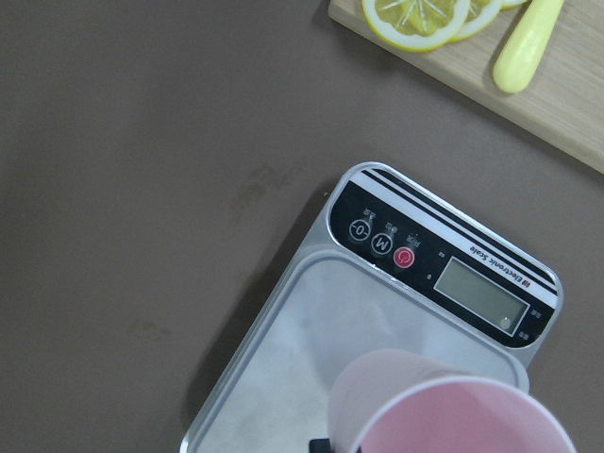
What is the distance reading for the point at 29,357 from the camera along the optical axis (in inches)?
9.95

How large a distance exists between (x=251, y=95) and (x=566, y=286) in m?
0.227

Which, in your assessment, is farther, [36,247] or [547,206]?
[547,206]

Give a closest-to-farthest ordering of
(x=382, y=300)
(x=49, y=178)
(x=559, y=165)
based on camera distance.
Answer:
(x=382, y=300) < (x=49, y=178) < (x=559, y=165)

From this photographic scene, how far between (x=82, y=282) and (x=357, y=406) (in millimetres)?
172

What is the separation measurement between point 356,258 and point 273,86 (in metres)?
0.111

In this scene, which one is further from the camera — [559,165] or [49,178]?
[559,165]

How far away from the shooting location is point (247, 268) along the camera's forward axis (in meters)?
0.259

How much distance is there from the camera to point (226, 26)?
0.254 m

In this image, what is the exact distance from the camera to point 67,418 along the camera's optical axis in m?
0.255

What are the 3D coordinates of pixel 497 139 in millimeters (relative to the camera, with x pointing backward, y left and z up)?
(-266, -118, 55)

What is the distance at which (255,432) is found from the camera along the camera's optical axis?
226mm

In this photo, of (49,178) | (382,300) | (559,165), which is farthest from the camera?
(559,165)

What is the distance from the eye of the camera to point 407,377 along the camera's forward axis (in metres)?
0.187

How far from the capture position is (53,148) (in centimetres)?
25.0

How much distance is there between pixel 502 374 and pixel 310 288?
4.48 inches

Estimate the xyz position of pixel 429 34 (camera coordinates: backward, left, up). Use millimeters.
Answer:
(-239, -69, 106)

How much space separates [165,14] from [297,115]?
0.095 m

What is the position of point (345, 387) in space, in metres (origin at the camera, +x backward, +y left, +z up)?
(-0.207, -0.020, -0.075)

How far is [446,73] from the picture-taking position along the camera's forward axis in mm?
252

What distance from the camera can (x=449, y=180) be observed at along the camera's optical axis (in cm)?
26.5

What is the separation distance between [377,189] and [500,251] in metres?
0.079

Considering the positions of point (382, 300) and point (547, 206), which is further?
point (547, 206)
